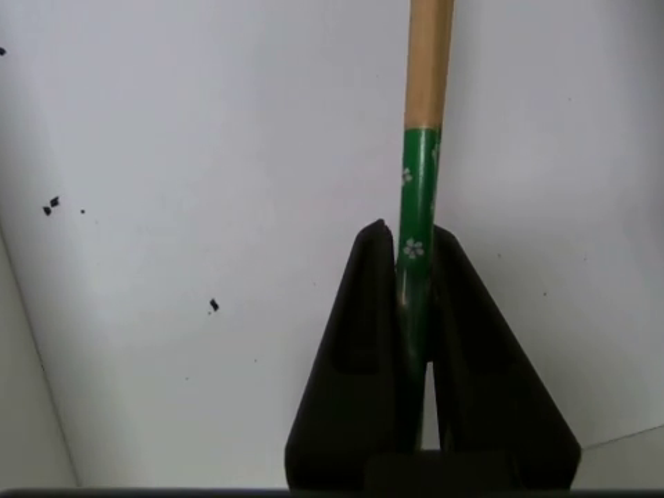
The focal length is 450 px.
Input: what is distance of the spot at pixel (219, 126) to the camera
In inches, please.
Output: 7.6in
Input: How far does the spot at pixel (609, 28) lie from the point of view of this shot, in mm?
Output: 178mm
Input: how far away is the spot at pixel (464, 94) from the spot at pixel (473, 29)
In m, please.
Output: 0.027m
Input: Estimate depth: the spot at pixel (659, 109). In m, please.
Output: 0.177m
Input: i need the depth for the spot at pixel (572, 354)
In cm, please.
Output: 18.5cm
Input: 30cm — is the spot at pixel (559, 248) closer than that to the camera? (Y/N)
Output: Y
